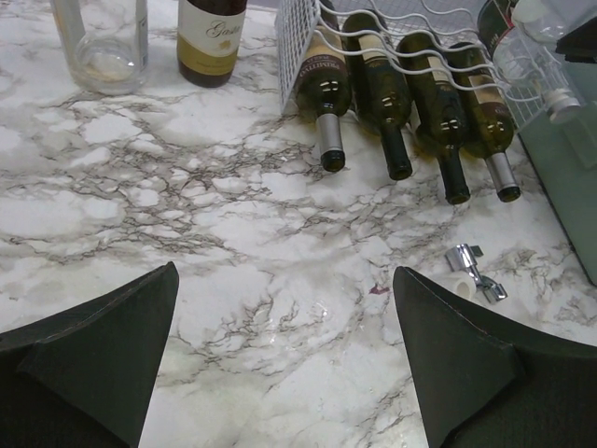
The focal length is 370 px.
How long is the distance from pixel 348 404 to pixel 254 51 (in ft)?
1.617

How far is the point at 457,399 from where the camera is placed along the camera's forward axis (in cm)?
9.1

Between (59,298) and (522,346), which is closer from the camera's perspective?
(522,346)

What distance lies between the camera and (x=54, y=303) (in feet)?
1.016

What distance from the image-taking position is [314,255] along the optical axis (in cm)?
41.5

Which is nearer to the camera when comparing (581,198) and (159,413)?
(159,413)

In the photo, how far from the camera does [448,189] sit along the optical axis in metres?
0.483

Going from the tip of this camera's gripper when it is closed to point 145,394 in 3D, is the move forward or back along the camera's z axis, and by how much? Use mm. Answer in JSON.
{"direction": "back", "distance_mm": 30}

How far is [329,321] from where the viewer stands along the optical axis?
382 millimetres

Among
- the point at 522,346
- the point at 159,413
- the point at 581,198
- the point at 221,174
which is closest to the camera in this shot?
the point at 522,346

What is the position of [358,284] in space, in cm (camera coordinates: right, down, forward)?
(6.5, 6.3, 41.5)

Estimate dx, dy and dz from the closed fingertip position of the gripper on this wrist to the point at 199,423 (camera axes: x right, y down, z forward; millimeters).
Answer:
(-79, 144, 153)

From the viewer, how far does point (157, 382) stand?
0.307 metres

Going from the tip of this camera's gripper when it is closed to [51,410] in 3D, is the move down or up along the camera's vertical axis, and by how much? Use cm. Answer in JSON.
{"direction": "down", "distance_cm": 1.9}

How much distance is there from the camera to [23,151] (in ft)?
1.191

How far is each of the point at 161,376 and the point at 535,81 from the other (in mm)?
552

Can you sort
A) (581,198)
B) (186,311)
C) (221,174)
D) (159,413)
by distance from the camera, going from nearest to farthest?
(159,413), (186,311), (221,174), (581,198)

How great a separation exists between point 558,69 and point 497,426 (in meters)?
0.544

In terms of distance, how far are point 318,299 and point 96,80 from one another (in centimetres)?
35.0

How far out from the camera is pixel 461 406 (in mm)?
88

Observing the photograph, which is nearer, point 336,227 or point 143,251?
point 143,251

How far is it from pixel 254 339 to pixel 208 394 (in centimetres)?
6.2

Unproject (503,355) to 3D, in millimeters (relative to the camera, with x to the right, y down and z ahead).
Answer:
(39, 24, 70)

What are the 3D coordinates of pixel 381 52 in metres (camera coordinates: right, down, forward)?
(0.112, -0.246, 0.508)

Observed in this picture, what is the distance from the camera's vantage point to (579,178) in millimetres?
551

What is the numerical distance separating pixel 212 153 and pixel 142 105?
103 mm

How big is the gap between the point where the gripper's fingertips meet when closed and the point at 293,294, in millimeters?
240
